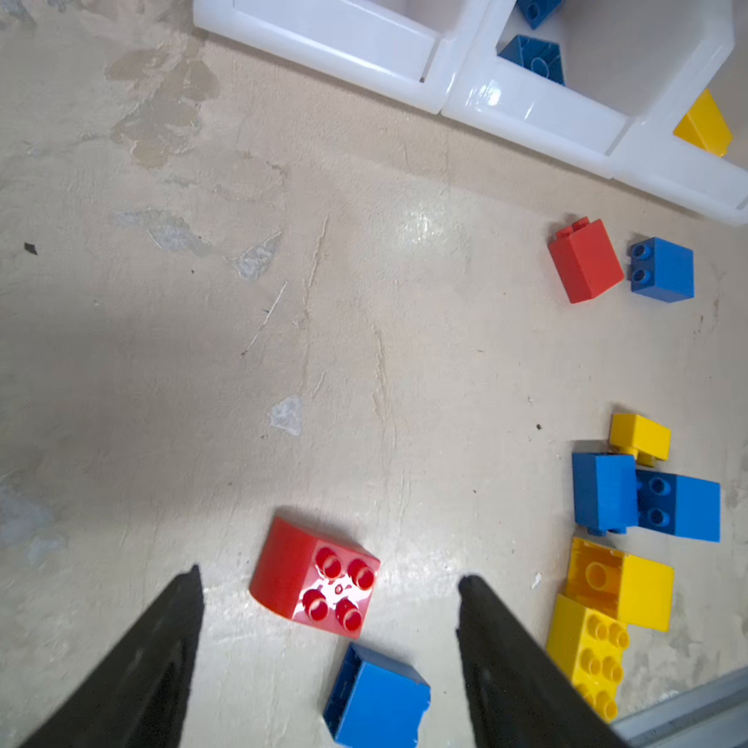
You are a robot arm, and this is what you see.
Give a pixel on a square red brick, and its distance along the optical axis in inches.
x=292, y=563, 7.0 inches
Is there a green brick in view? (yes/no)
No
